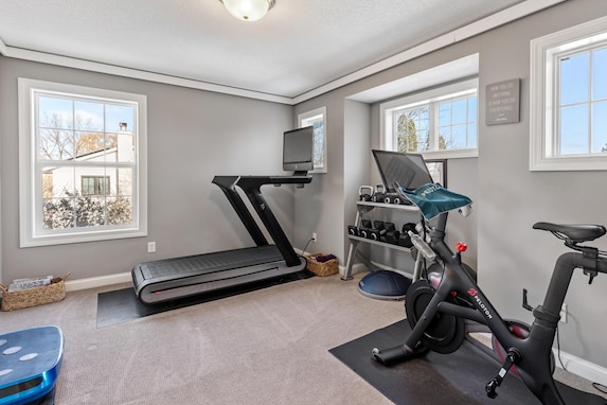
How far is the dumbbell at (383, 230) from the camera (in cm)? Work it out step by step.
Endpoints: (370, 230), (395, 230)
Physical span ≈ 31.0 cm
Apparent span = 395 − 370 = 25 px
Focal length ≈ 310 px
Depth = focal length × physical span / apparent span = 310 × 31.0 / 25 = 384.4 cm
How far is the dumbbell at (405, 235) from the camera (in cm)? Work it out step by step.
Endpoints: (412, 222), (403, 247)
Physical span ≈ 28.8 cm
Apparent span = √((412 − 403)² + (247 − 222)²) = 27 px
Depth = focal length × physical span / apparent span = 310 × 28.8 / 27 = 330.7 cm
